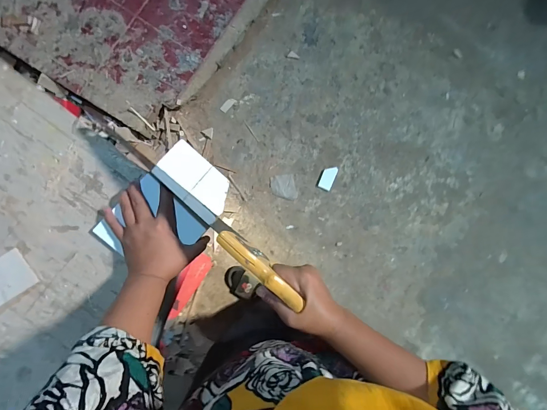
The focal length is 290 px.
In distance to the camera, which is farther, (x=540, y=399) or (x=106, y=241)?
(x=540, y=399)

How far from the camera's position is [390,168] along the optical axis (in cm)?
121.1

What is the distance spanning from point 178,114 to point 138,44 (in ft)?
0.898

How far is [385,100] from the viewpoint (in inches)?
47.79

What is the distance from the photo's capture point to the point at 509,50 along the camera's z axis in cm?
122.7

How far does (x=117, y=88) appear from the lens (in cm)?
106.2

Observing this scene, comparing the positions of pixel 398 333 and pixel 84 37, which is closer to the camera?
pixel 84 37

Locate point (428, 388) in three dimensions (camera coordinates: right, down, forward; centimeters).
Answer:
(17.4, 20.6, 33.0)

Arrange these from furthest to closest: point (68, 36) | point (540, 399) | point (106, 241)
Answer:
point (540, 399)
point (68, 36)
point (106, 241)

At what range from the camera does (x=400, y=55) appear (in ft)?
4.049

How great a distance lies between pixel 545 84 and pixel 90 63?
177.9 cm

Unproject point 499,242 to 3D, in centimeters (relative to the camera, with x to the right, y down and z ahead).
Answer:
(94.3, 15.5, 122.8)

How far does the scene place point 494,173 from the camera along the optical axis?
121.4 centimetres

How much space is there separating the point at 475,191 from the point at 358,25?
2.736ft

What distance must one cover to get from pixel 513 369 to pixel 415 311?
43.9 centimetres

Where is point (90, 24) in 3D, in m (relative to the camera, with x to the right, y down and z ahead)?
(-0.659, -0.651, 1.060)

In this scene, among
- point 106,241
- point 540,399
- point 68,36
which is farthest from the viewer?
point 540,399

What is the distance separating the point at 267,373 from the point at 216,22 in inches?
45.31

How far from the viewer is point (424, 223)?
3.926ft

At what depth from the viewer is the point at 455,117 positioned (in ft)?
4.006

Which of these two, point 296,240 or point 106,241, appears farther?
point 296,240

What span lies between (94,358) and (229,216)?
0.886 m

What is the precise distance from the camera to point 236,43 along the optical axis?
3.657 feet
